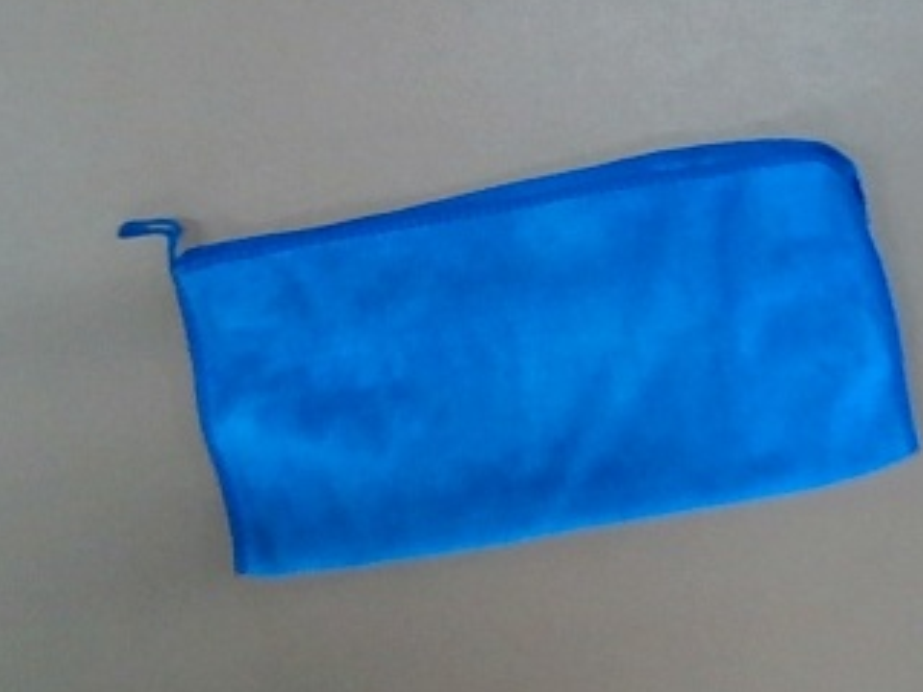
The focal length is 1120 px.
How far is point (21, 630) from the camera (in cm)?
49.0
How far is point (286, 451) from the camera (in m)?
0.48
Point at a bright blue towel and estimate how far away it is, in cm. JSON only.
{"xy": [644, 335], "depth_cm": 47.1}
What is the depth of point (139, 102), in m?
0.45
